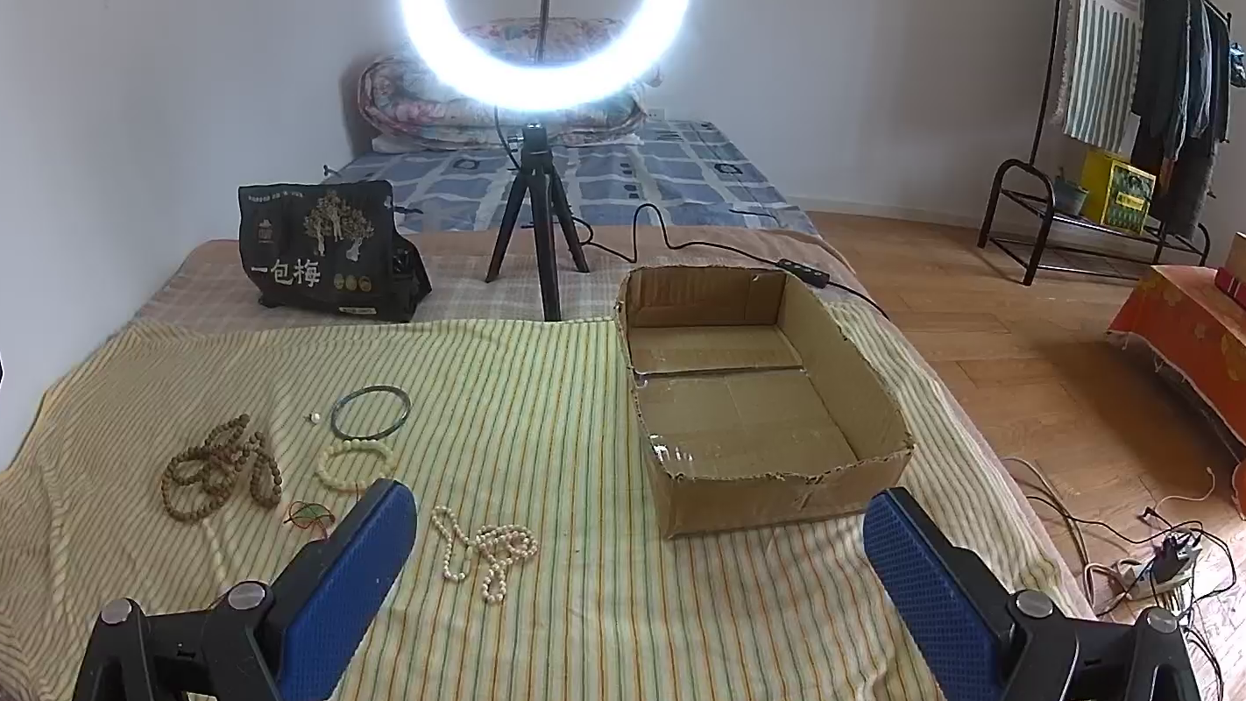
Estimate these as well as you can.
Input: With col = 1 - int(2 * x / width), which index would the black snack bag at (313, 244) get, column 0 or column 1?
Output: column 1
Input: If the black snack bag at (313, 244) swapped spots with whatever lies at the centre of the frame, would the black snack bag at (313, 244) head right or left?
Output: right
